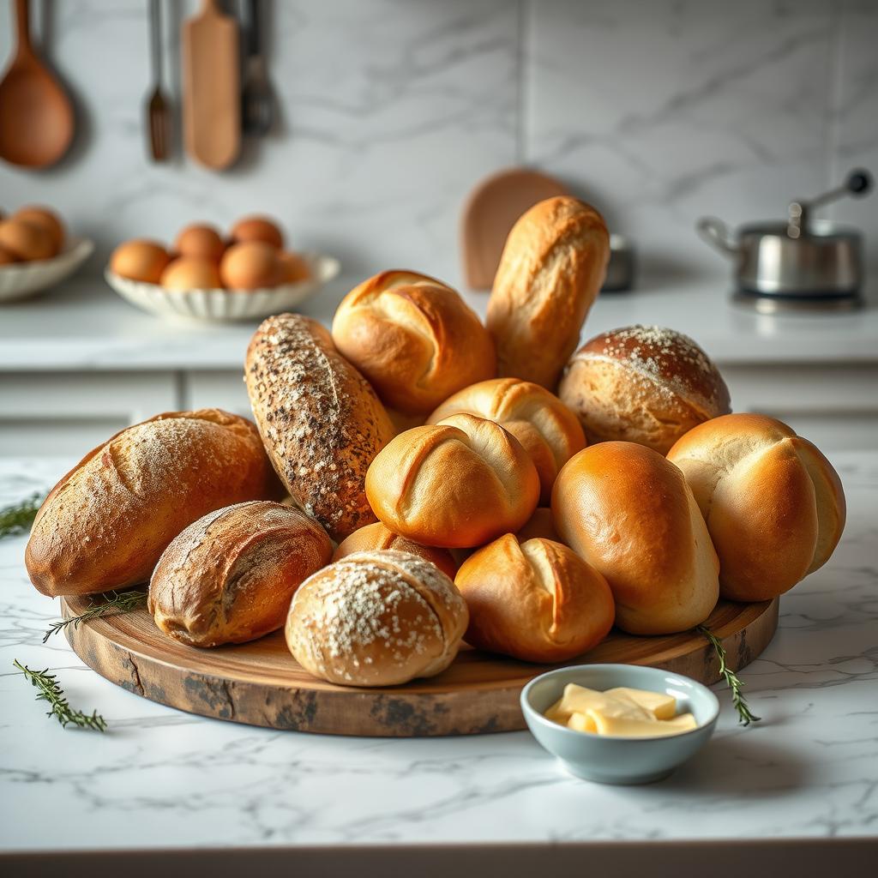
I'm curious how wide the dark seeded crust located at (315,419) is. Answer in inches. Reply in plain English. Somewhere near 2.9 in.
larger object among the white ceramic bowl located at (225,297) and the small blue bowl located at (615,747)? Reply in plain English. Probably the white ceramic bowl.
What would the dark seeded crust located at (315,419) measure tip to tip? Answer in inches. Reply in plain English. I'd put the dark seeded crust located at (315,419) at 5.4 in.
